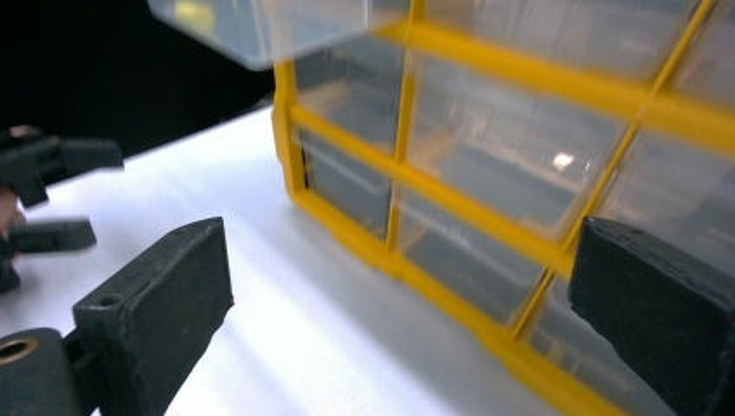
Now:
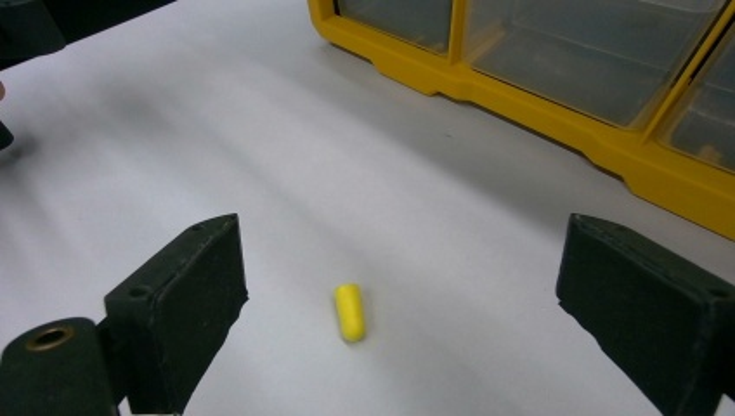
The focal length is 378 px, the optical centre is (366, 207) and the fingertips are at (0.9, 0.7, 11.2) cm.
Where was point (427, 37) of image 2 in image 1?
[372, 221]
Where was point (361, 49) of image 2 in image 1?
[323, 222]
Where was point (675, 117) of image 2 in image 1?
[531, 326]
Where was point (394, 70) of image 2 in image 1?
[346, 244]
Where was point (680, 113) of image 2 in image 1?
[533, 325]
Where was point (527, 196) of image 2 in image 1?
[438, 371]
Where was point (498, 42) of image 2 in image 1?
[419, 239]
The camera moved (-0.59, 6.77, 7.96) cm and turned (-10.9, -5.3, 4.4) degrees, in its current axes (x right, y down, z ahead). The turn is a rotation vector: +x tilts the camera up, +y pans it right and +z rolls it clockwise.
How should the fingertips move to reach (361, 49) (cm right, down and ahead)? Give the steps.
In image 1: (323, 222)
Lens distortion: small
With the camera's turn undone = (323, 222) rotated by (10.9, 5.3, -4.4) degrees = (356, 152)
Parallax in y = 152 - 49 = 103 px
Pixels from centre = 152 - 207 = -55 px
Depth = (focal length · move down - pixels from centre · move ahead) / parallax = (378 · 6.77 - (-55) · 7.96) / 103 = (2559.06 - (-437.8)) / 103 = 2996.86 / 103 = 29.1 cm
Right of the camera = (x - centre x) · depth / focal length = (361 - 366) · 29.1 / 378 = -0.4 cm
Down from the camera = (y - centre y) · depth / focal length = (49 - 207) · 29.1 / 378 = -12.2 cm
Offset = (right, down, depth) - fingertips = (-0.4, -12.2, 29.1) - (0.9, 0.7, 11.2) = (-1.3, -12.9, 17.9) cm
If I closed now, would that point be between the fingertips? no
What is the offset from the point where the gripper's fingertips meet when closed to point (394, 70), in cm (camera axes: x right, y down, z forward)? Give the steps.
In image 1: (346, 244)
Lens distortion: small
With the camera's turn undone = (346, 244) rotated by (10.9, 5.3, -4.4) degrees = (381, 172)
Parallax in y = 172 - 70 = 102 px
Pixels from centre = 172 - 207 = -35 px
Depth = (focal length · move down - pixels from centre · move ahead) / parallax = (378 · 6.77 - (-35) · 7.96) / 102 = (2559.06 - (-278.6)) / 102 = 2837.66 / 102 = 27.8 cm
Right of the camera = (x - centre x) · depth / focal length = (394 - 366) · 27.8 / 378 = 2.1 cm
Down from the camera = (y - centre y) · depth / focal length = (70 - 207) · 27.8 / 378 = -10.1 cm
Offset = (right, down, depth) - fingertips = (2.1, -10.1, 27.8) - (0.9, 0.7, 11.2) = (1.2, -10.8, 16.6) cm
If I closed now, would that point be between the fingertips? no
